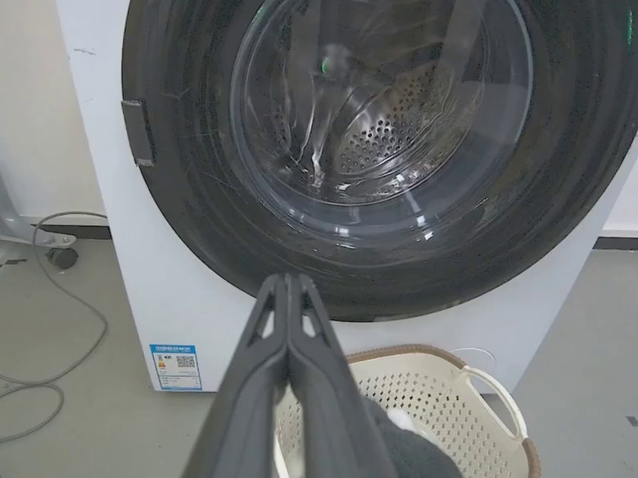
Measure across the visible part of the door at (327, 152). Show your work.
True span ~ 49.1 cm
Edges: (132, 152), (626, 152)
Span in the image = 626 - 132 = 494 px
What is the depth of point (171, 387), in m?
0.655
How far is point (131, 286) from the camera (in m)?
0.532
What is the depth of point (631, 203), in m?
1.045
